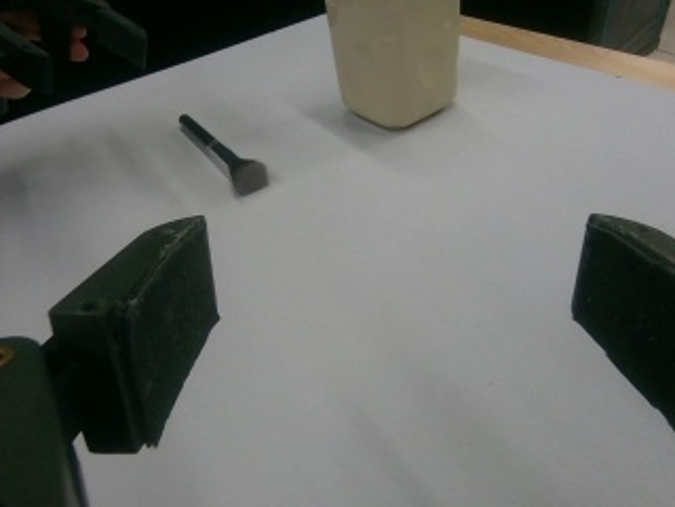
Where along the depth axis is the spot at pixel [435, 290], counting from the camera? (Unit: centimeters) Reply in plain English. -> In camera coordinates, the spot at pixel [435, 290] has a depth of 24.4 centimetres.
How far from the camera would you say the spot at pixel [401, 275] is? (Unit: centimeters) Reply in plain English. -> Along the camera's viewing axis, the spot at pixel [401, 275] is 25.6 centimetres out.
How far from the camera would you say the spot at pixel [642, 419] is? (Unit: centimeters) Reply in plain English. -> In this image, the depth of the spot at pixel [642, 419] is roughly 17.5 centimetres.
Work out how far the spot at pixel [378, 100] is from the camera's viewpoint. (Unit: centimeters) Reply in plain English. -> Along the camera's viewing axis, the spot at pixel [378, 100] is 35.4 centimetres out.
